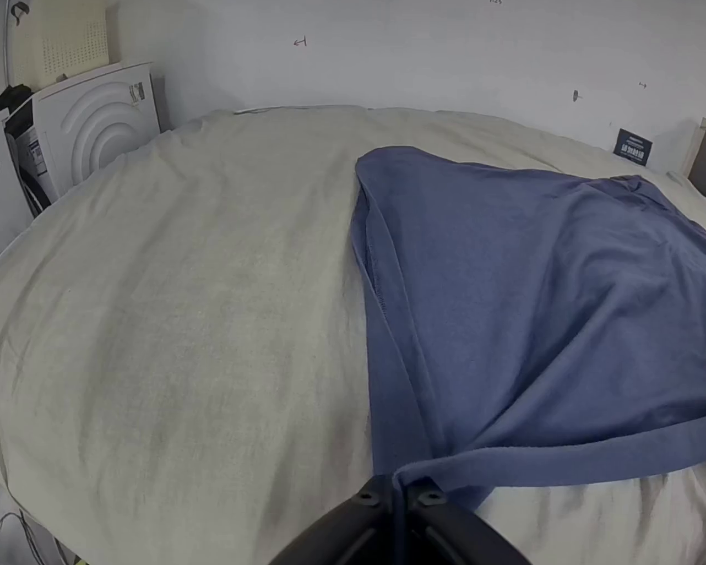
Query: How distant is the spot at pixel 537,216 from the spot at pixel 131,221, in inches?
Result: Just about 19.5 inches.
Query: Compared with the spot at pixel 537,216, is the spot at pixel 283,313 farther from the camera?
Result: no
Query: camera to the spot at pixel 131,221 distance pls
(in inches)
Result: Roughly 14.1 inches.
